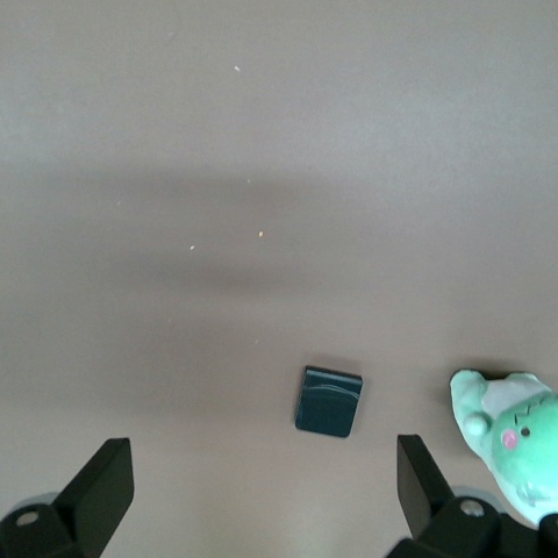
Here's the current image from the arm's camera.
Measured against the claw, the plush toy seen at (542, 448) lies right.
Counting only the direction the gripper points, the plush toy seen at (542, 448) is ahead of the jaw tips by 21.0 cm.
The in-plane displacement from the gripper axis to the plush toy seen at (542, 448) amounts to 22.8 cm to the right and 11.1 cm down.
